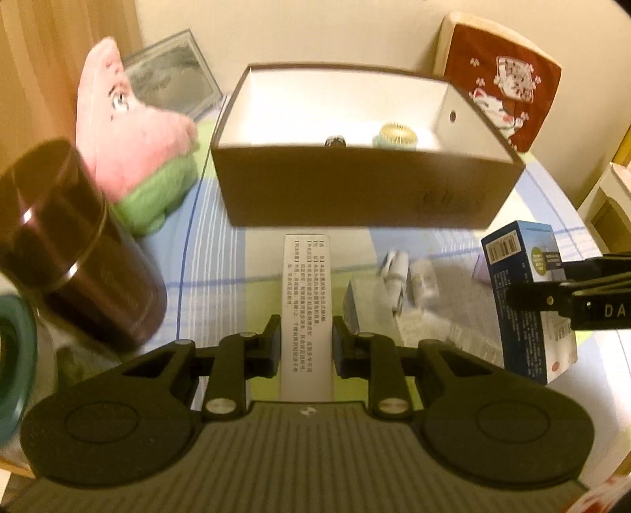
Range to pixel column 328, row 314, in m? 0.140 m
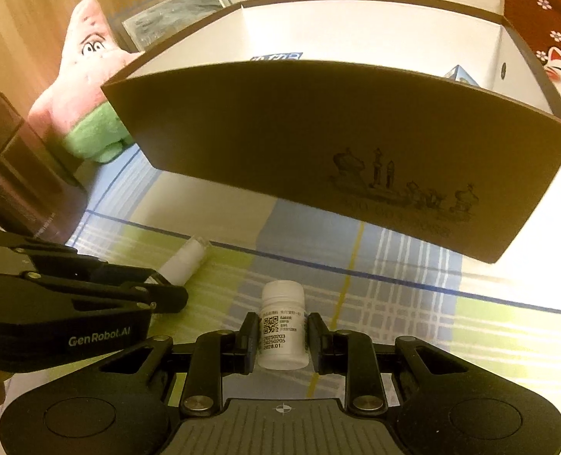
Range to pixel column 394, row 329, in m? 0.155 m
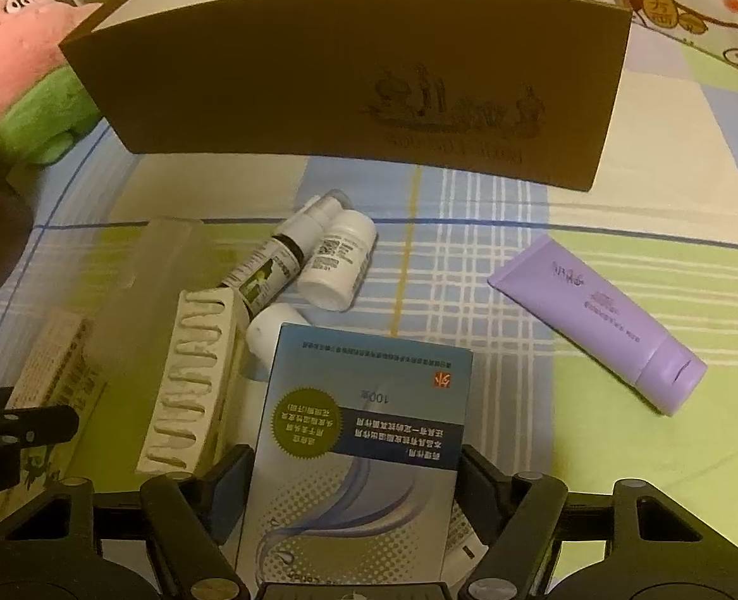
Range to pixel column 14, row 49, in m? 0.267 m
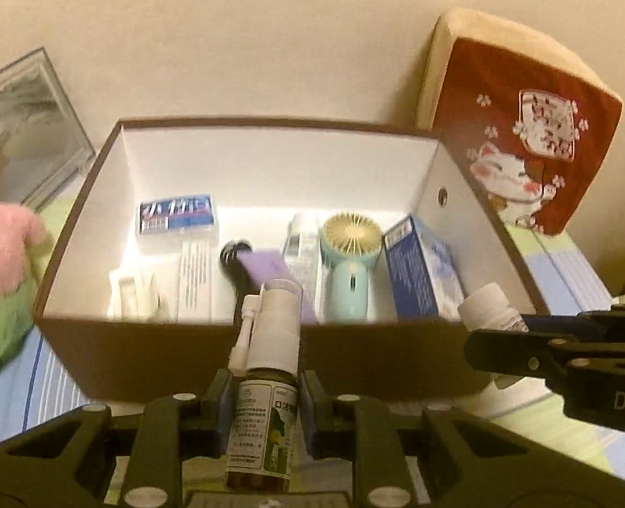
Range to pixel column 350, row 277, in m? 0.370 m
